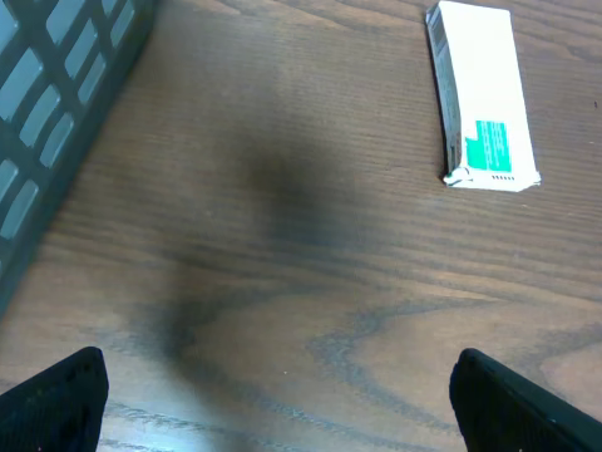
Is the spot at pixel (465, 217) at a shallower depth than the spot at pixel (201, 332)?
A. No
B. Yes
A
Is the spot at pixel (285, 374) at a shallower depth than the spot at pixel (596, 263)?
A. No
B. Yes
B
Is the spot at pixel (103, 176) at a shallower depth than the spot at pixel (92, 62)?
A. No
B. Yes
A
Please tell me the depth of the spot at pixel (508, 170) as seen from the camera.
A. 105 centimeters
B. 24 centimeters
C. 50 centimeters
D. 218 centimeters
B
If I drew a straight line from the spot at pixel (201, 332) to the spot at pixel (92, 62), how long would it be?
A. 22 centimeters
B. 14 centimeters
B
